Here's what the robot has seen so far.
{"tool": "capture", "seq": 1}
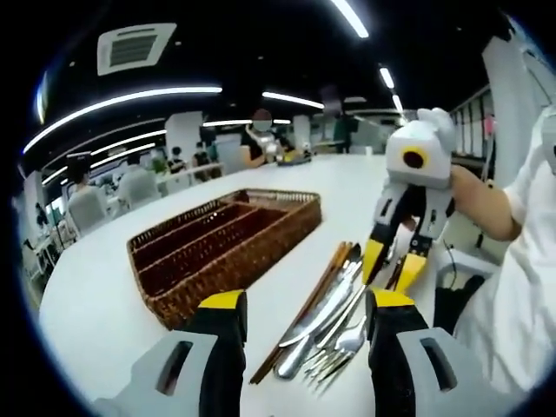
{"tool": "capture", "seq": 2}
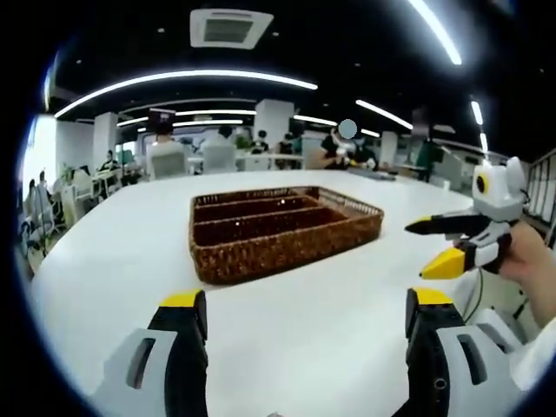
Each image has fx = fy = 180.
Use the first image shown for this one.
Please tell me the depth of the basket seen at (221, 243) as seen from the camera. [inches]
approx. 11.0 inches
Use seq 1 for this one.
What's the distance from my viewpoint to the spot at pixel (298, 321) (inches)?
approx. 6.1 inches
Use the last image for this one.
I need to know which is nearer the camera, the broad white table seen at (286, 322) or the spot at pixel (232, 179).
the broad white table seen at (286, 322)
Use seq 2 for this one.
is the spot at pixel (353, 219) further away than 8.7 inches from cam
yes
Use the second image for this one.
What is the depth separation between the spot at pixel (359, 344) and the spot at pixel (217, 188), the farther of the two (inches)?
approx. 20.2 inches
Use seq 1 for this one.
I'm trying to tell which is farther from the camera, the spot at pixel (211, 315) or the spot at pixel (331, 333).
the spot at pixel (331, 333)
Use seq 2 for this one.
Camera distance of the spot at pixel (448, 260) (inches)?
approx. 4.7 inches
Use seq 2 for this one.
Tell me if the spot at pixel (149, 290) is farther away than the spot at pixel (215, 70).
no
